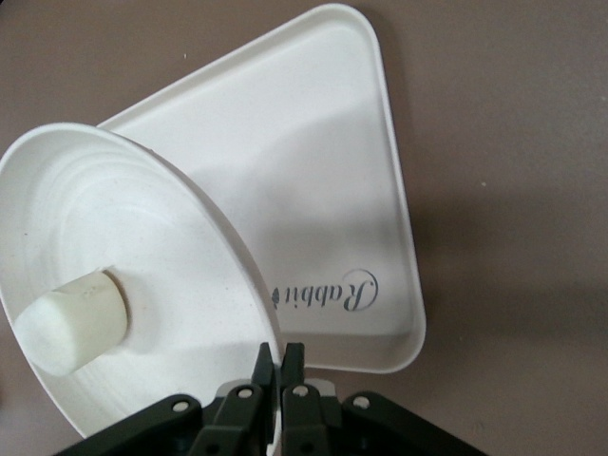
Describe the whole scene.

A white tray with rounded corners and dark lettering lies on a plain brown surface. A round white dish, tilted and partly covering the tray, has a short off-white cylindrical object on it. The black jaws of a gripper are at the dish's rim at the bottom of the view.

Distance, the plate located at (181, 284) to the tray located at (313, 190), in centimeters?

approximately 10.2 centimetres

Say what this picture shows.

A black gripper is at the rim of a tilted round white dish with a pale, stubby cylindrical object on it, next to a white tray on a brown surface.

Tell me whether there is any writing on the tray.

Yes, there is dark lettering on the tray.

